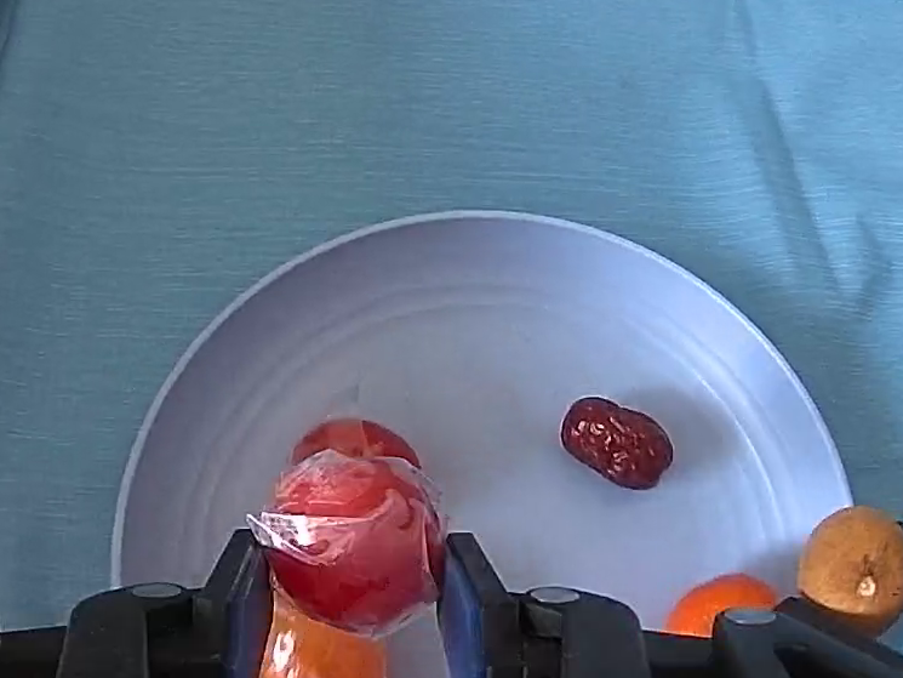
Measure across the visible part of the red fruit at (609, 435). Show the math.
Actual size ≈ 3.2 cm
Opposite edges: (568, 409), (665, 470)
Size in pixels = √((665 - 568)² + (470 - 409)²) = 115 px
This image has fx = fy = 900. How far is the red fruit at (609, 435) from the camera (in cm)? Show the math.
Distance = focal length · actual size / size in pixels = 900 · 3.2 / 115 = 25.0 cm
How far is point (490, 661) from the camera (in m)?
0.104
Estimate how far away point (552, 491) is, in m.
0.243
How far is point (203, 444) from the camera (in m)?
0.234
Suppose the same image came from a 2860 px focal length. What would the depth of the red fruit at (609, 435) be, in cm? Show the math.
Distance = focal length · actual size / size in pixels = 2860 · 3.2 / 115 = 79.6 cm
